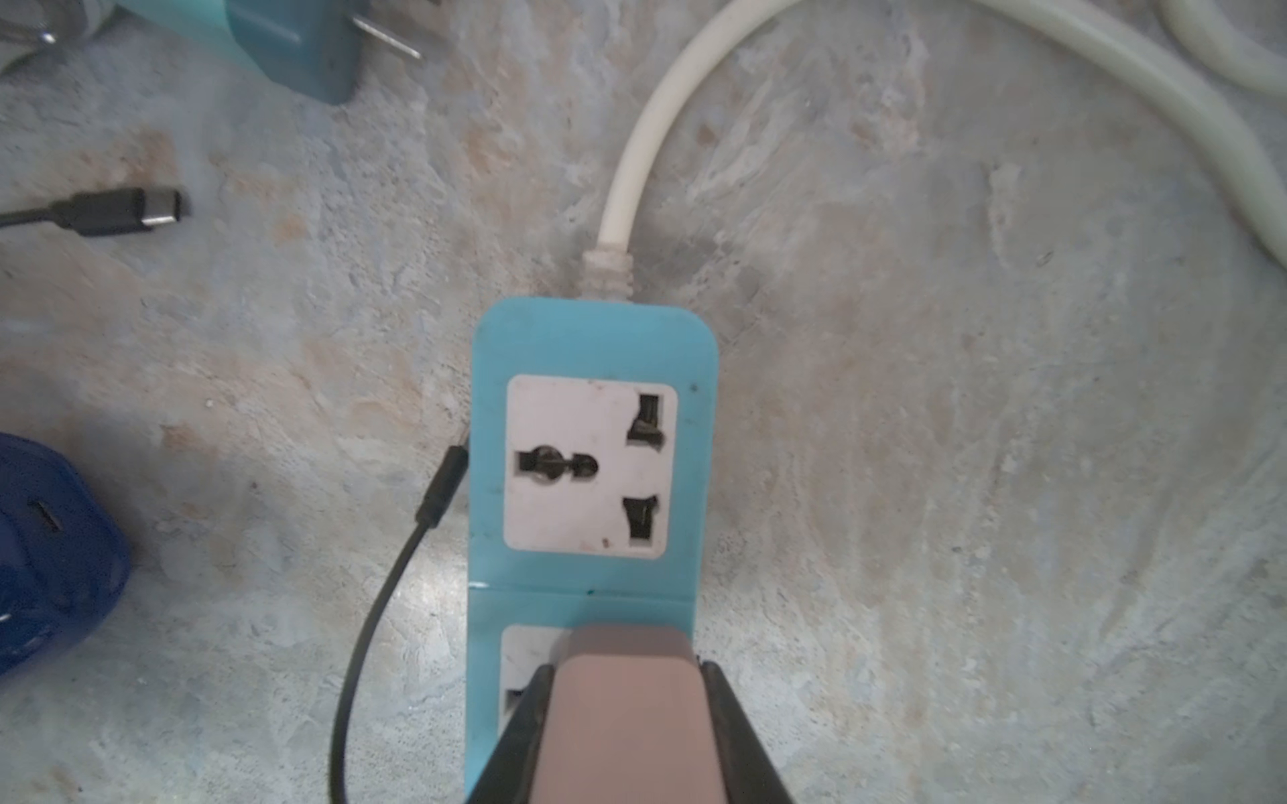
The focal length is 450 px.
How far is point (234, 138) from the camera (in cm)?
10.8
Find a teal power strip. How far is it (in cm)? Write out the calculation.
Location: (547, 339)
Opposite edges: (469, 543), (701, 548)
Size in the image = sqrt((701 - 469)^2 + (548 - 543)^2) = 232 px
Actual size: about 4.6 cm
Depth = focal length * actual size / size in the image = 450 * 4.6 / 232 = 8.9 cm
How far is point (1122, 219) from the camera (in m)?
0.122
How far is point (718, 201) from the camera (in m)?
0.116
